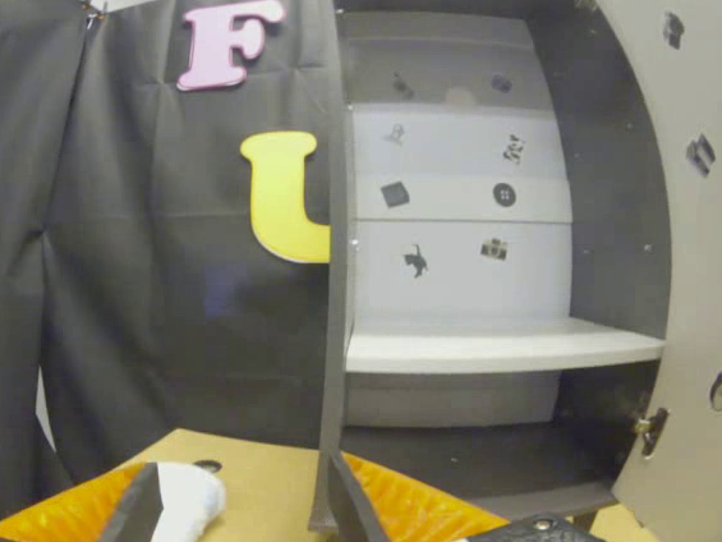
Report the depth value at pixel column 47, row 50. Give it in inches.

30.1 in

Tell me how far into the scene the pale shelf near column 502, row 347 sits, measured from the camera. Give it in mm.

436 mm

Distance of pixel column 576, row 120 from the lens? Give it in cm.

58.3 cm

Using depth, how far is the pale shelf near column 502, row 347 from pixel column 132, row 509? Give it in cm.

41.0 cm

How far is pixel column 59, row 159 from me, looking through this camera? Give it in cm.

85.4 cm

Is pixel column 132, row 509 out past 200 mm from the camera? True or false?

false

